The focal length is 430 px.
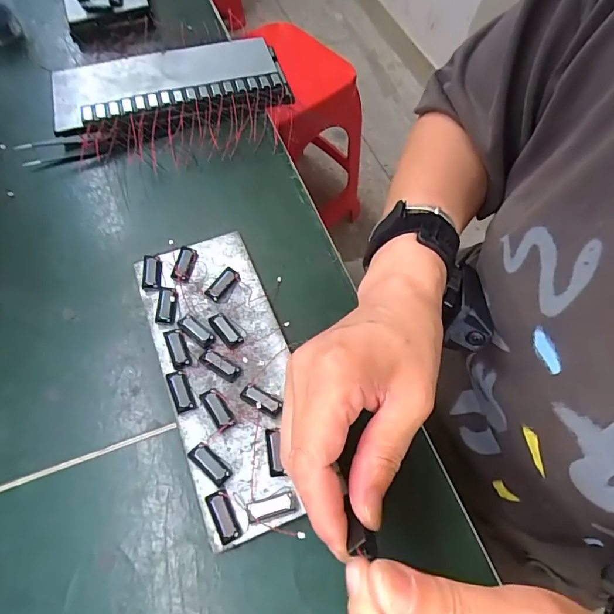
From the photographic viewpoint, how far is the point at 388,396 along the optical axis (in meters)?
0.204

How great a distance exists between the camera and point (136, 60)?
401mm

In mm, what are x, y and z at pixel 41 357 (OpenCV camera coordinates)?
(-179, 34, 290)

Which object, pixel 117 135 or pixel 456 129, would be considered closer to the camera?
pixel 456 129

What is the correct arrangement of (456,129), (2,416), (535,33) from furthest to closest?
(456,129) > (2,416) > (535,33)

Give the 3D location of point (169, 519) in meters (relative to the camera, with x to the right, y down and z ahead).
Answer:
(-0.078, 0.122, 0.245)

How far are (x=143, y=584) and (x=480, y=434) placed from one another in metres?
0.278

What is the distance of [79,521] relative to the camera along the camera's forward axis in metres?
0.245

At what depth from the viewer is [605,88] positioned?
0.670 ft

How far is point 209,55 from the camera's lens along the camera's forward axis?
41.5cm

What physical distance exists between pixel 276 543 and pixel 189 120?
0.337 metres

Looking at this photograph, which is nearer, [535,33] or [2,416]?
[535,33]

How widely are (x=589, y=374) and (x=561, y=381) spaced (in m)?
0.017

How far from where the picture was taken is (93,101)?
0.379 m

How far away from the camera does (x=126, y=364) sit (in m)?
0.289

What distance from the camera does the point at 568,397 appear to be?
237 millimetres

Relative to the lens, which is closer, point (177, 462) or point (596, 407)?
point (596, 407)

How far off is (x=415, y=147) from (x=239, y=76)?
0.181 m

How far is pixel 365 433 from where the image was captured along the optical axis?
200 millimetres

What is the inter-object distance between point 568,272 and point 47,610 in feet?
1.067

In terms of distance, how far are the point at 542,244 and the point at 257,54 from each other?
326mm

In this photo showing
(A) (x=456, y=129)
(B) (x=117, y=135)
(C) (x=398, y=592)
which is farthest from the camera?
(B) (x=117, y=135)

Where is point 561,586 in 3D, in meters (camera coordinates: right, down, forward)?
(0.231, 0.253, 0.389)
